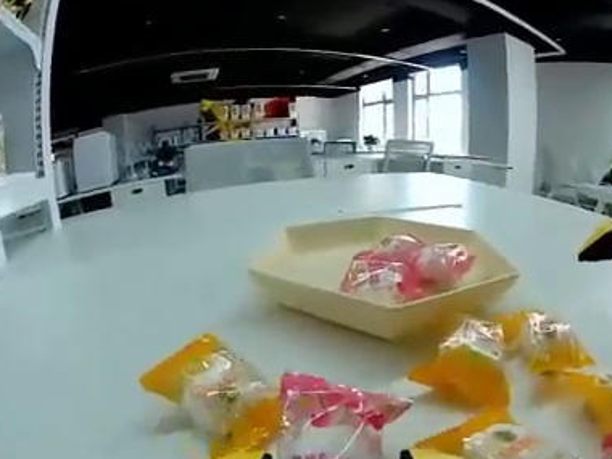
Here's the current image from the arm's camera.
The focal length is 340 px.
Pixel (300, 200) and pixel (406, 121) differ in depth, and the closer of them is pixel (300, 200).
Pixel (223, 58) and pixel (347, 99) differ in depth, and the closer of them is pixel (223, 58).
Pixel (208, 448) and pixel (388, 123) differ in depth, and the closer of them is pixel (208, 448).
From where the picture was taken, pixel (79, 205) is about 2.11 meters away.
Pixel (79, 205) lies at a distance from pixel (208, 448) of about 2.59 meters.
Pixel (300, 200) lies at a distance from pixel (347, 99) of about 5.94 meters.
